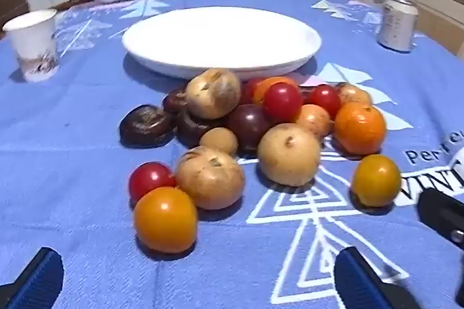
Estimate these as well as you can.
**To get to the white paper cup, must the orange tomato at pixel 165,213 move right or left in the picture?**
Left

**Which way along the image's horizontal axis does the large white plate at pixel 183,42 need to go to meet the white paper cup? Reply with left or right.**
Left

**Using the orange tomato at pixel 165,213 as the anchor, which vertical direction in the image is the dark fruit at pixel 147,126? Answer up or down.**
Up

